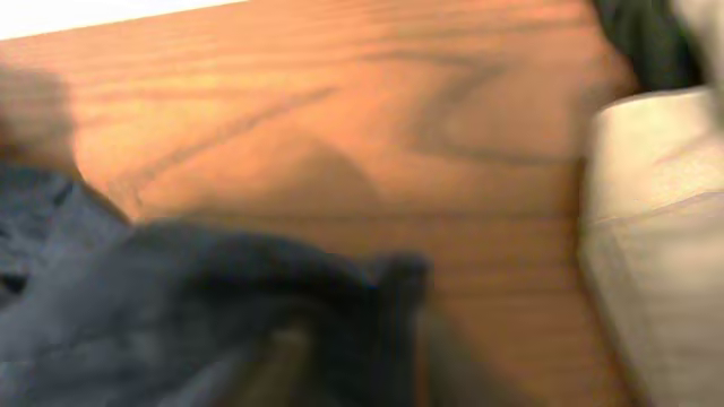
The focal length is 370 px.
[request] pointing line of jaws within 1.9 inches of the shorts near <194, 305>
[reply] no
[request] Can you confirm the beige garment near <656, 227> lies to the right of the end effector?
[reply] yes
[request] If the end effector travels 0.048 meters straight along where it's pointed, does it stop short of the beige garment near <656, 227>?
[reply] no
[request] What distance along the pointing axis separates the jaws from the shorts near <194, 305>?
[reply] 3.4 centimeters
